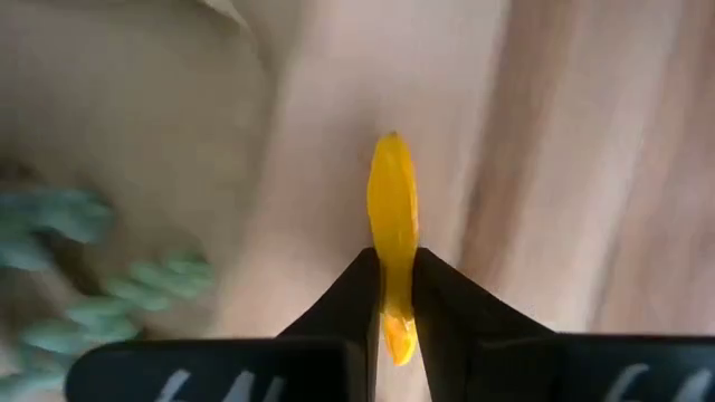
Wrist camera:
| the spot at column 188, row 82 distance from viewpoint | 101 mm |
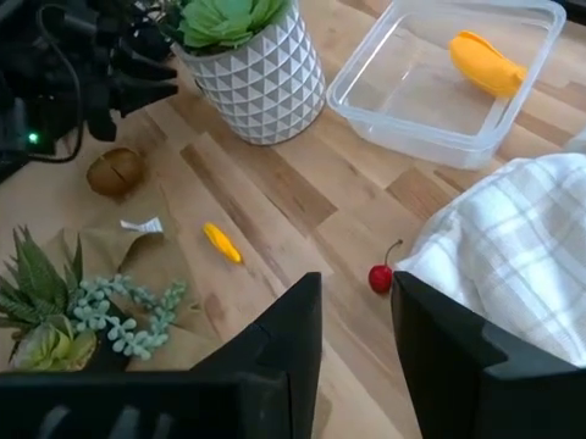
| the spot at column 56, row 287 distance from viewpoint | 339 mm |
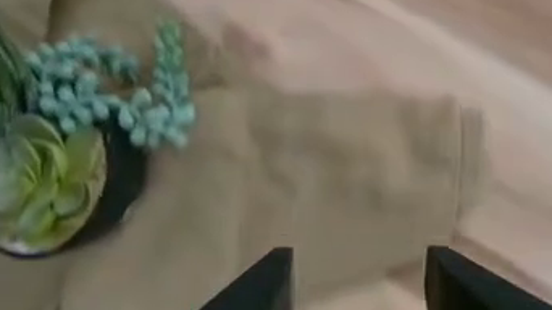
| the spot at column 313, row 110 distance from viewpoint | 299 mm |
